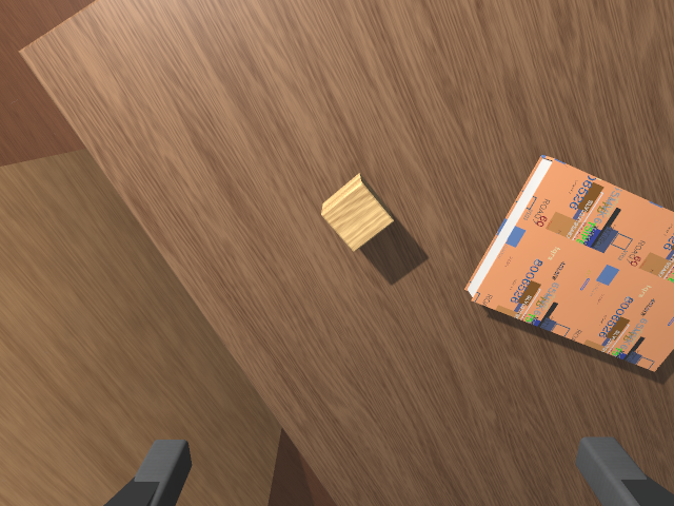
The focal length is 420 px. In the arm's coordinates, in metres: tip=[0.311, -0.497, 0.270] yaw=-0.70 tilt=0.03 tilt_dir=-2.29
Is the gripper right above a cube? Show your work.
Cube: at (356, 213)
Spot straight below the gripper: (355, 217)
Gap right in the image ~ 0.002 m
Gap up in the image ~ 0.003 m
Image right, in the arm's axes = (cos(yaw), sin(yaw)) = (cos(-0.70), sin(-0.70)) = (0.765, -0.644)
Image up, in the arm's axes = (-sin(yaw), cos(yaw)) = (0.644, 0.765)
Move = gap right * image right + gap up * image up = 0.002 * (0.765, -0.644) + 0.003 * (0.644, 0.765) = (0.003, 0.001) m
Goal = tip + move = (0.311, -0.497) + (0.003, 0.001) = (0.314, -0.496) m
Length of the move = sqrt(0.003**2 + 0.001**2) = 0.003 m
Lined up (within 0.02 m)? 0.003 < 0.02, so yes
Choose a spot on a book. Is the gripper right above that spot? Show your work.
Book: at (585, 265)
Spot straight below the gripper: (355, 217)
Gap right in the image ~ 0.199 m
Gap up in the image ~ -0.050 m
Image right, in the arm's axes = (cos(yaw), sin(yaw)) = (cos(-0.70), sin(-0.70)) = (0.765, -0.644)
Image up, in the arm's axes = (-sin(yaw), cos(yaw)) = (0.644, 0.765)
Move = gap right * image right + gap up * image up = 0.199 * (0.765, -0.644) + (-0.050) * (0.644, 0.765) = (0.120, -0.166) m
Goal = tip + move = (0.311, -0.497) + (0.120, -0.166) = (0.431, -0.663) m
Length of the move = sqrt(0.120**2 + (-0.166)**2) = 0.205 m
Lined up (within 0.02 m)? 0.205 >= 0.02, so no
